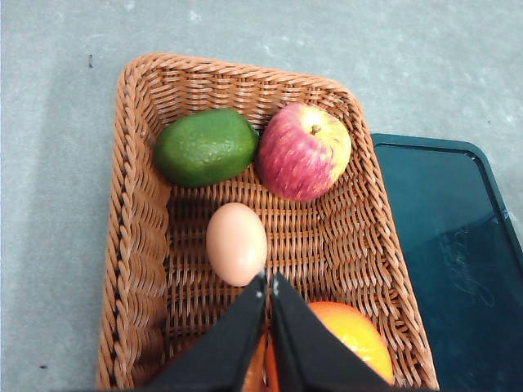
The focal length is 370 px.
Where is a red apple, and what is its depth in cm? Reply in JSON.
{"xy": [304, 150], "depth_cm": 26.6}
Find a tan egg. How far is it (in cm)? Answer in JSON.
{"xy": [236, 242], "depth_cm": 25.3}
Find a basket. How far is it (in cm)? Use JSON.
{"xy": [139, 244], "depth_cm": 23.1}
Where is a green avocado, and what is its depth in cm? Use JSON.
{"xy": [205, 147], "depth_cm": 26.1}
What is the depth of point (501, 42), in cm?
58.6
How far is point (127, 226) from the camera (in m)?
0.220
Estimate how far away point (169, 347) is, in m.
0.247
